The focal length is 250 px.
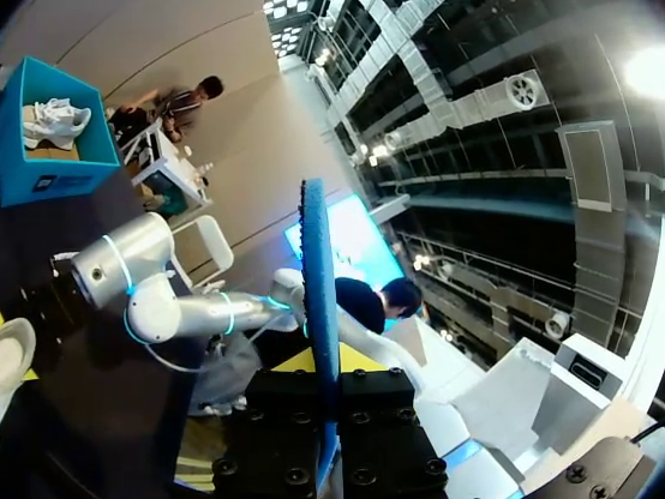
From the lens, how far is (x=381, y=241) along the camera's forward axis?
1.865 metres

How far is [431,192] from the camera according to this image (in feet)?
16.187

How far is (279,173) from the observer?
2146 millimetres

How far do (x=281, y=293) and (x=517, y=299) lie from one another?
4.570 metres

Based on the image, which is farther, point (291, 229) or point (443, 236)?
point (443, 236)

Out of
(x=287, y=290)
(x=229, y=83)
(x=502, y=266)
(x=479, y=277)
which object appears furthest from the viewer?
(x=479, y=277)

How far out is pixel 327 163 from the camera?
2227mm

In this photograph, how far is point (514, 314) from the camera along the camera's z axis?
3.753 meters

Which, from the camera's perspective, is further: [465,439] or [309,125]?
[309,125]

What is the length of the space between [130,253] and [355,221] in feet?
5.480

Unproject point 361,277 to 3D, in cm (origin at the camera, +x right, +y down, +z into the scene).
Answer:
(21.6, 20.7, 185.1)

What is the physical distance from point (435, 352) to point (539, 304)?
2.096 meters

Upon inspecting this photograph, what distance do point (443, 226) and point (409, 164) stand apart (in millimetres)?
1541

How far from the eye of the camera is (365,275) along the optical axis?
6.083 ft

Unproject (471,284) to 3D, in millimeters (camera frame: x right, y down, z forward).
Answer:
(2960, 762, 4826)

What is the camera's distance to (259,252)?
6.815ft

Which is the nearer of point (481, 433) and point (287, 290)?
point (287, 290)

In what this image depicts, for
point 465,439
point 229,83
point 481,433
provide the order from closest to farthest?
point 465,439
point 481,433
point 229,83

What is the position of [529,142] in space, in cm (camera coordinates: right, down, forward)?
(270.1, -146.1, 245.6)

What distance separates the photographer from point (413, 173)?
5.297 metres

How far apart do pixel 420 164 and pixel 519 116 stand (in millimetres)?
2693

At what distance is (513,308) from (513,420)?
10.656 feet

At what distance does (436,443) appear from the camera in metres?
0.386
